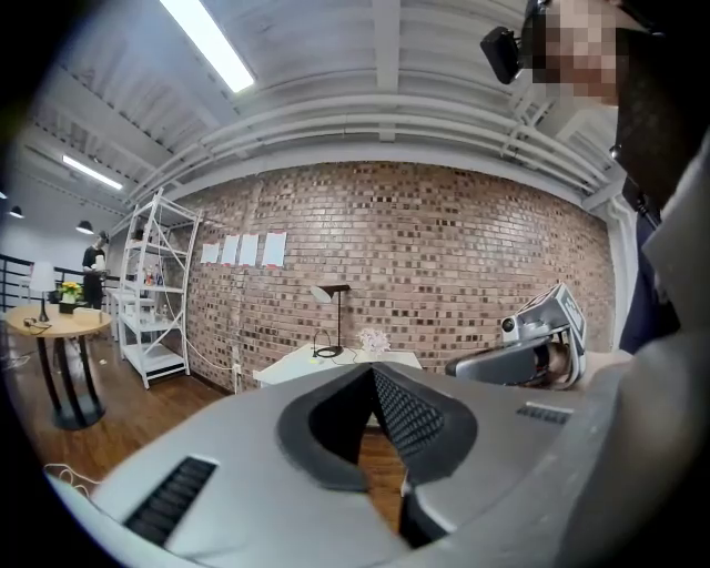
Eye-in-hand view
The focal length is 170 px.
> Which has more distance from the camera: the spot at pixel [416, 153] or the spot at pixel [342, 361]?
spot at pixel [416, 153]
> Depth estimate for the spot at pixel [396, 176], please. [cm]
130.2
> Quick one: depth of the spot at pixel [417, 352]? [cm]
113.2
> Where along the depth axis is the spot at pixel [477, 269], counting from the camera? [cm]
116.7
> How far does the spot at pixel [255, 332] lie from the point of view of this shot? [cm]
123.2
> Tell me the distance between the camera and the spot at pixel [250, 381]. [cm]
118.1
